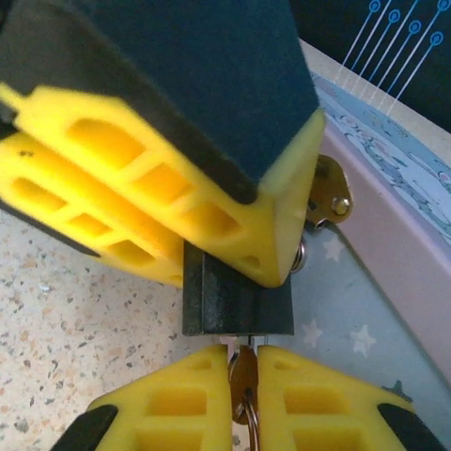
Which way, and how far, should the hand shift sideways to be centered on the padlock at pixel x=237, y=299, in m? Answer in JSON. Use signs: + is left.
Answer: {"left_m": 0.002}
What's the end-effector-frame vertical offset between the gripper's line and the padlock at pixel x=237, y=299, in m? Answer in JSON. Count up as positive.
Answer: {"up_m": 0.022}
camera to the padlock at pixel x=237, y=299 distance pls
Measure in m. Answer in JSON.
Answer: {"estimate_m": 0.082}
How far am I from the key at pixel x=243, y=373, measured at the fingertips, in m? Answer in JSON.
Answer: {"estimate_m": 0.005}
